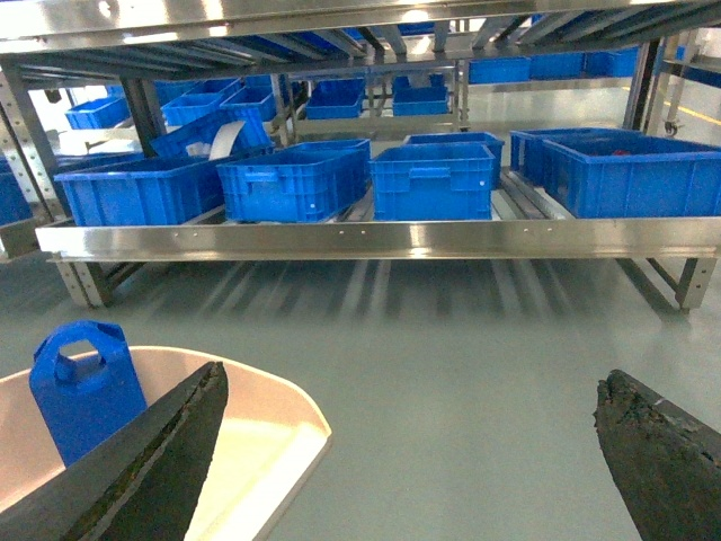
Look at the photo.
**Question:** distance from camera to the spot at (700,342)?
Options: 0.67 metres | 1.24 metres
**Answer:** 1.24 metres

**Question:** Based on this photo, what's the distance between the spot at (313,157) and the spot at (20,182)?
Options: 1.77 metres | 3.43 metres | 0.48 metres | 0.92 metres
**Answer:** 0.92 metres

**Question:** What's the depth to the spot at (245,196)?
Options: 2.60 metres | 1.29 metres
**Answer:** 1.29 metres

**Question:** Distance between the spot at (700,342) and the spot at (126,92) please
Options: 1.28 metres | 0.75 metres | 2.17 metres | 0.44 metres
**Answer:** 2.17 metres

